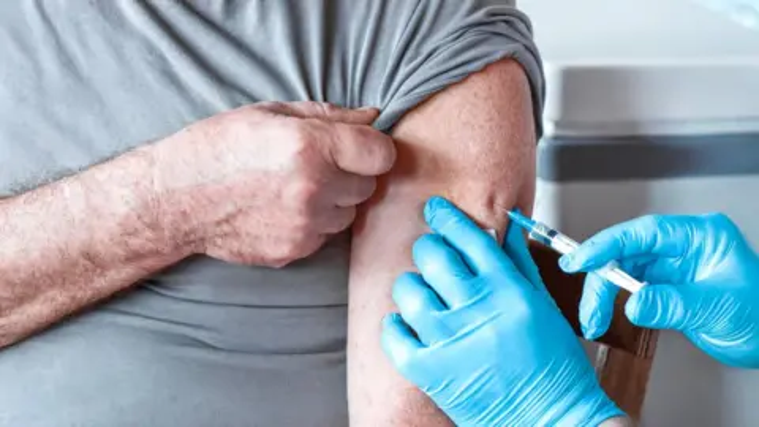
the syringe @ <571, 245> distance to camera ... 68.7 centimetres.
